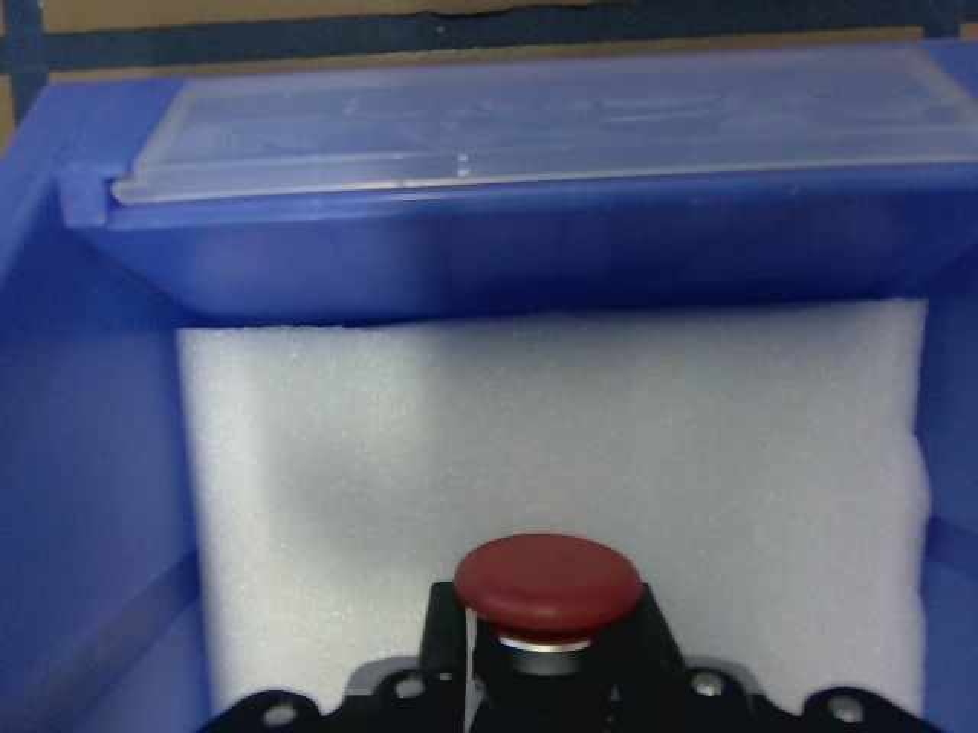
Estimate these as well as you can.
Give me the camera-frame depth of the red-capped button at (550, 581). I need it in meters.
0.130 m.

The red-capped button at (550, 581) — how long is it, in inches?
1.4 in.

